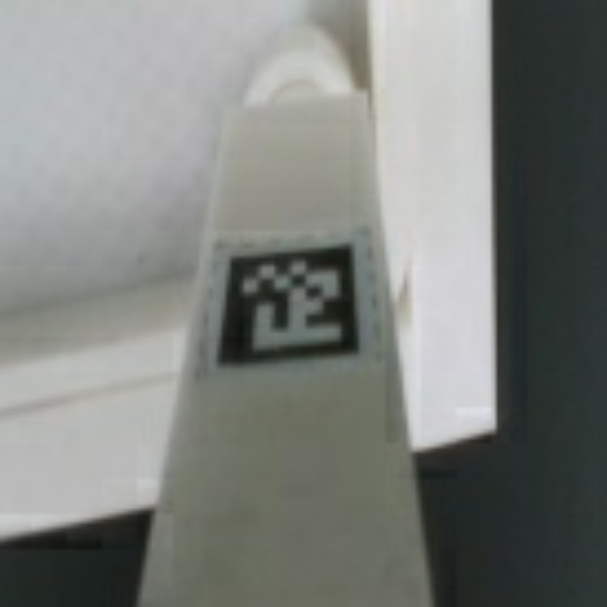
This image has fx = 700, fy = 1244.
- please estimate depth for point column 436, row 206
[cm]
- 17.6 cm from the camera.
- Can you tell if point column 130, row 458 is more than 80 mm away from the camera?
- yes
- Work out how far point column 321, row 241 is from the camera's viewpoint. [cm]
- About 11.8 cm.
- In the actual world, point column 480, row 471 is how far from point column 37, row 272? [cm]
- roughly 14.1 cm
